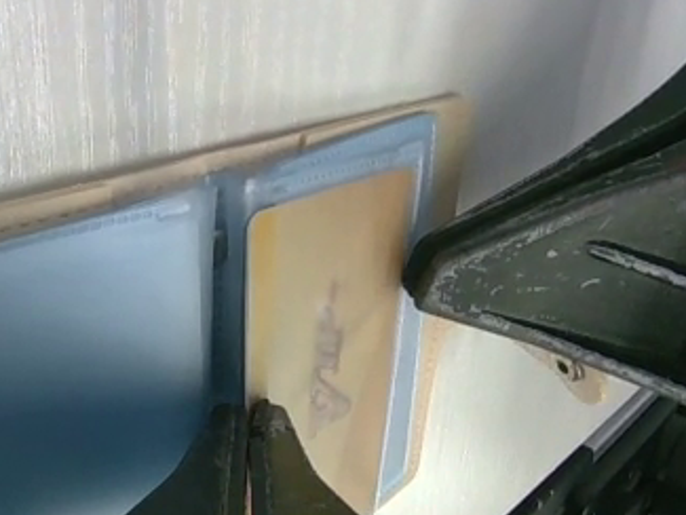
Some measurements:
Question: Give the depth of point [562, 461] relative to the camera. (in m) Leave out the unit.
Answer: 0.35

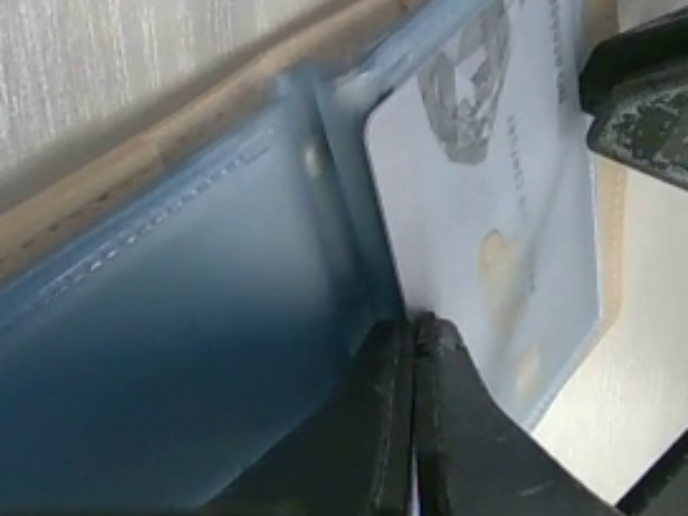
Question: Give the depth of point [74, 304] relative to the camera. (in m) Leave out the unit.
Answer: 0.11

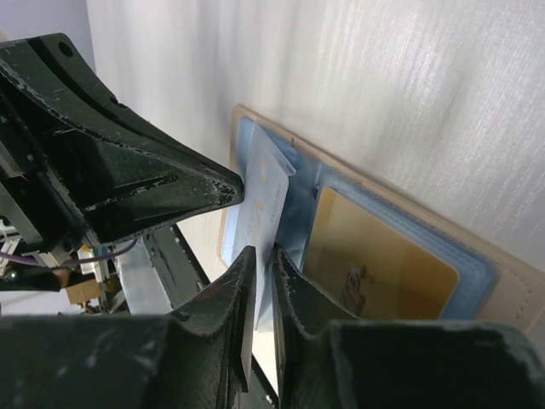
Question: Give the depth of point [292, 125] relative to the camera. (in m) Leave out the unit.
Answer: 0.15

